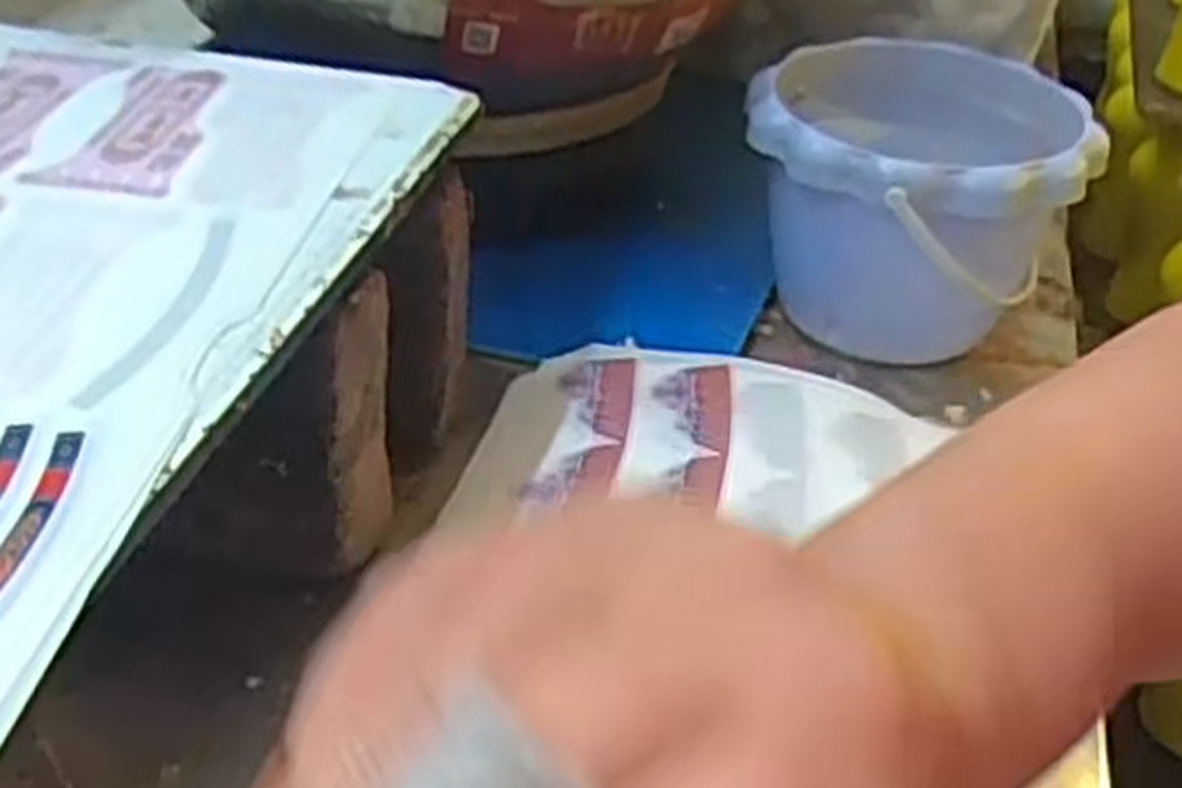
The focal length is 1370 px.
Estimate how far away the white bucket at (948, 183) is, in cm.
67.9
